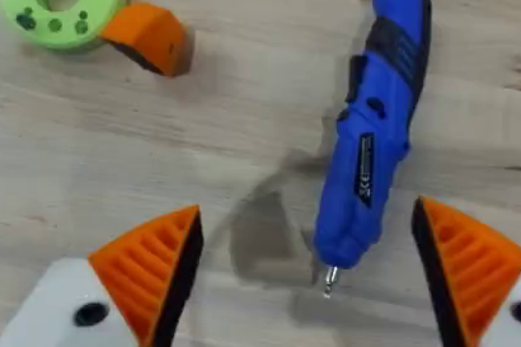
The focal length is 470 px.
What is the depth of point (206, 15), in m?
0.357
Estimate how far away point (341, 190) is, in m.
0.318
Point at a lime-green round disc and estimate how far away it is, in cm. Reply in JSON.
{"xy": [64, 31], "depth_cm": 33.7}
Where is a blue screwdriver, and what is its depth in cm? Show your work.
Pixel: (388, 70)
Edges: (338, 134), (408, 150)
Size in pixels = sqrt((408 - 338)**2 + (150 - 134)**2) = 72 px
Actual size ~ 5.1 cm
Depth = focal length * actual size / size in pixels = 470 * 5.1 / 72 = 33.3 cm
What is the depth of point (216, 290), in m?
0.363
